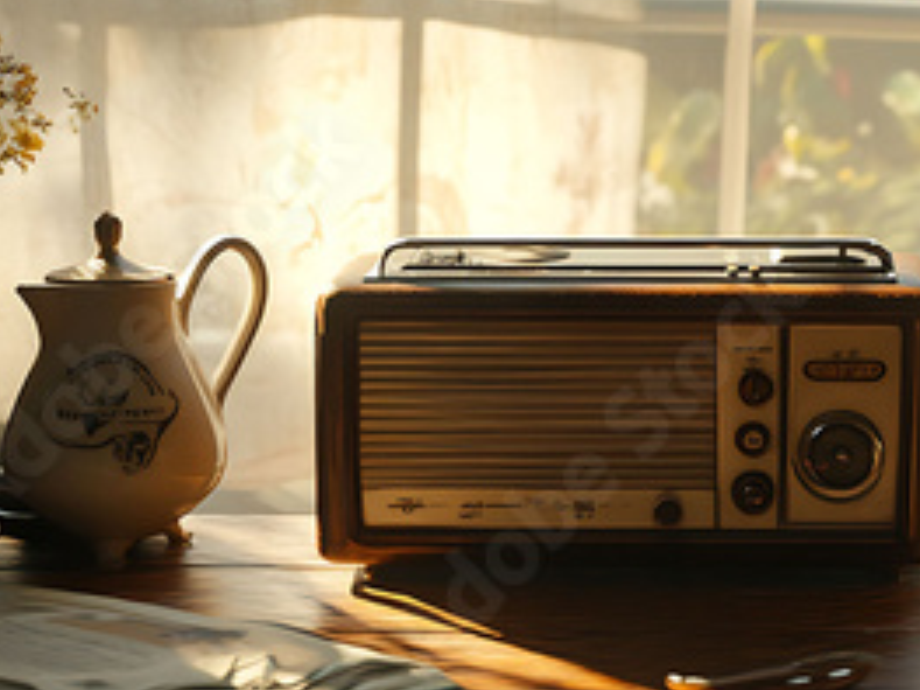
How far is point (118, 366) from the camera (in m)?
1.294
